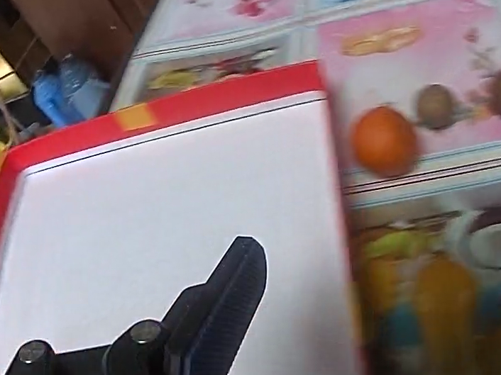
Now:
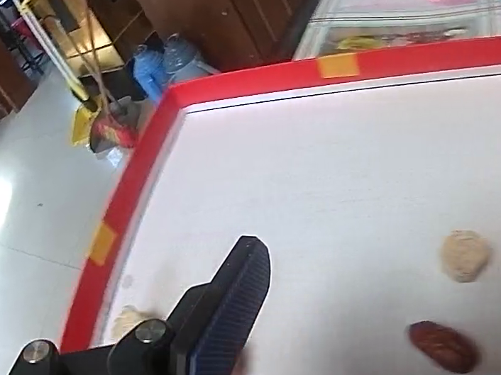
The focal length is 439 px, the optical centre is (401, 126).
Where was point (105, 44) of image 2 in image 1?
[7, 73]
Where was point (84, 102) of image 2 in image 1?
out of view
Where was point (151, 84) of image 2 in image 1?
[52, 109]
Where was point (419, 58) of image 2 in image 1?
[209, 98]
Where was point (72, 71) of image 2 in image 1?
out of view
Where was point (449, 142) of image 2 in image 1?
[236, 195]
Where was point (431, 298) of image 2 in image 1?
hidden
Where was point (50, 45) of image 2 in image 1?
out of view
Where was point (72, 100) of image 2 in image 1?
out of view
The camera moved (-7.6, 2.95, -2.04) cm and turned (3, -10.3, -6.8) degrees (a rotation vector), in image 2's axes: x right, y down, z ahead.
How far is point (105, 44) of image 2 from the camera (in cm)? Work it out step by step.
Same point in image 1: (7, 73)
Lens distortion: too large to triangulate
Depth ≈ 164.2 cm
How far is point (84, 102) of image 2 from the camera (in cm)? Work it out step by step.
Same point in image 1: out of view, so can't triangulate
Depth ≈ 181.2 cm
